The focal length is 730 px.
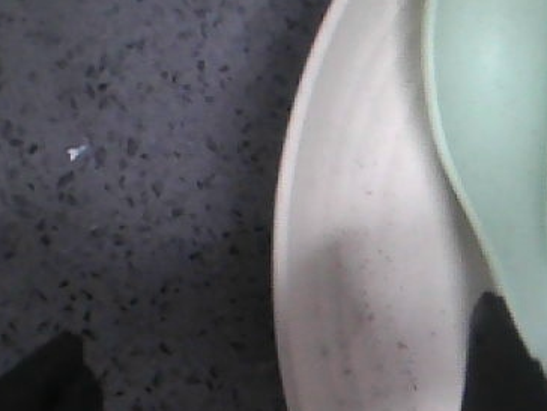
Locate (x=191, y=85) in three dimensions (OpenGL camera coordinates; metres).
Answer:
(-0.019, 0.027, -0.171)

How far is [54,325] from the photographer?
160 mm

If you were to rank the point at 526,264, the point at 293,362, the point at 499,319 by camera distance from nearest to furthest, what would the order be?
the point at 499,319 < the point at 293,362 < the point at 526,264

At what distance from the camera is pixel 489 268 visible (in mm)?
179

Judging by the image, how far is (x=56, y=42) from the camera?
0.17 m

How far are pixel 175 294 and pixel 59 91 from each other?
0.168 feet

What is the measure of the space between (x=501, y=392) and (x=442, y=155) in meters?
0.08

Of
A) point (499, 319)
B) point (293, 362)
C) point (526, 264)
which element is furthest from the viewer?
point (526, 264)

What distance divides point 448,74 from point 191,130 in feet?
0.19

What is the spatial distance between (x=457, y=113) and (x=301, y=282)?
5.3cm

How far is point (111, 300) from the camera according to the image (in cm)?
16.3

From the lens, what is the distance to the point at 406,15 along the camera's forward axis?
0.549ft

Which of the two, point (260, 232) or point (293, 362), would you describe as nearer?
point (293, 362)

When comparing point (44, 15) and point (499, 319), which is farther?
point (44, 15)

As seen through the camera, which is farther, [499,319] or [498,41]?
[498,41]

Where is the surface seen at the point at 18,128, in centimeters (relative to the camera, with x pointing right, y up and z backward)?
(-5.5, 1.6, -16.2)

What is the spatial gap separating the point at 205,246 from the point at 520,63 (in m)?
0.08

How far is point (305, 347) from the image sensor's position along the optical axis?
152 millimetres

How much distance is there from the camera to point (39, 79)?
16.3 cm

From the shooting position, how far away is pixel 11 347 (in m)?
0.16

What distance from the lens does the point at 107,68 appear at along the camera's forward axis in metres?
0.17

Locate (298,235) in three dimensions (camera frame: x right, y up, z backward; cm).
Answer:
(0.5, -0.6, -14.8)

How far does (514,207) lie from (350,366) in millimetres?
53
